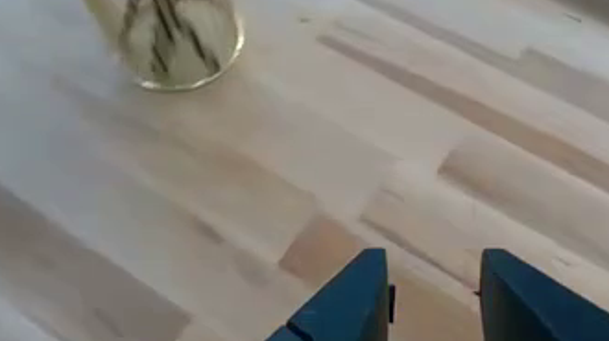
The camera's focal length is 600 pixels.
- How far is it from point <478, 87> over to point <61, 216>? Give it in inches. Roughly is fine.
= 10
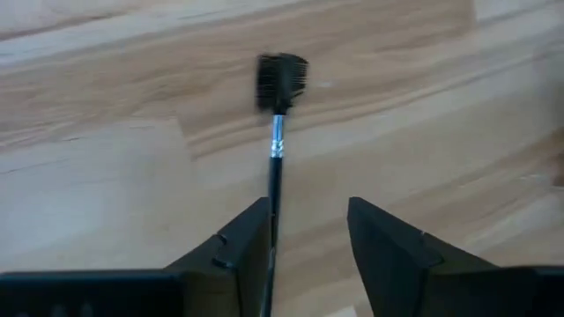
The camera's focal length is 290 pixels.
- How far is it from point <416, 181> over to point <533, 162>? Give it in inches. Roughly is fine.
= 3
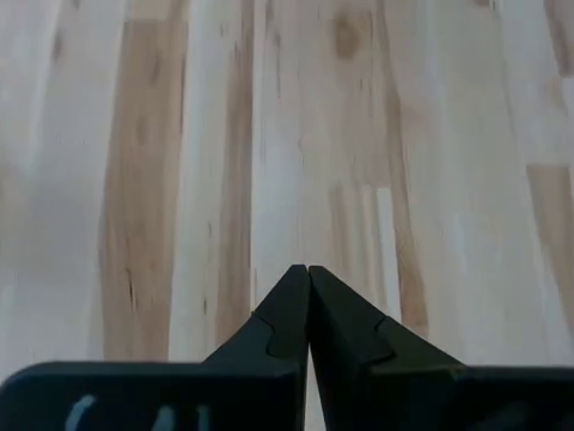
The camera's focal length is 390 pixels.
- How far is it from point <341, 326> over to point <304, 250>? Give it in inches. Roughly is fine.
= 6
